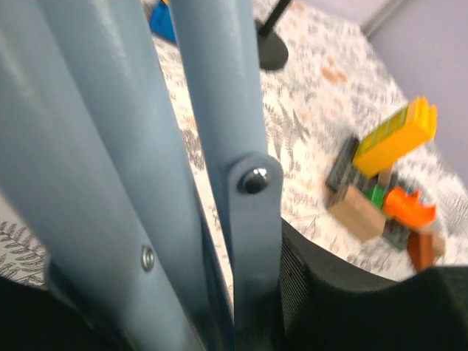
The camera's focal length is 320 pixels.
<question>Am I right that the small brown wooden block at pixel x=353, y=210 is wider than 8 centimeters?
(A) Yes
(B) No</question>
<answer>B</answer>
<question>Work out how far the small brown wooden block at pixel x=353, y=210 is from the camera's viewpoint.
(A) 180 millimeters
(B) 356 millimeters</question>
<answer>B</answer>
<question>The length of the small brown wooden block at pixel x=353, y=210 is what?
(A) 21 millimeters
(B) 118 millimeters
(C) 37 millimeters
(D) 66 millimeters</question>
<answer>D</answer>
